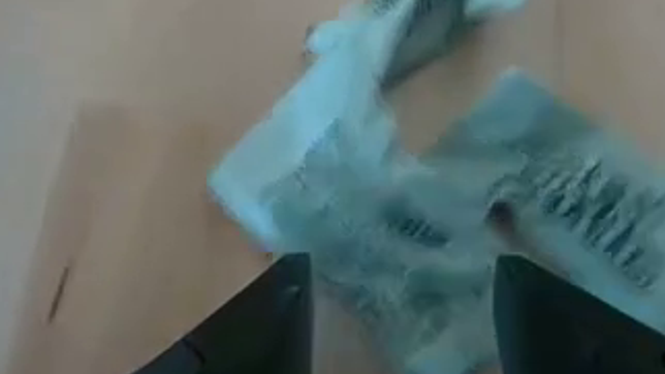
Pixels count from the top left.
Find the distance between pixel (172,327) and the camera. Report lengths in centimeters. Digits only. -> 10.9
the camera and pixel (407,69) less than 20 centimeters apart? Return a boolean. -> true
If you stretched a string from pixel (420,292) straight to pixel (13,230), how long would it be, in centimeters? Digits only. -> 6.7
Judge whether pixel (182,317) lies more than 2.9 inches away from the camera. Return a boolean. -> true
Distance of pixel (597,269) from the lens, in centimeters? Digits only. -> 11.2
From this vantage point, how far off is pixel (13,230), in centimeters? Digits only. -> 11.0
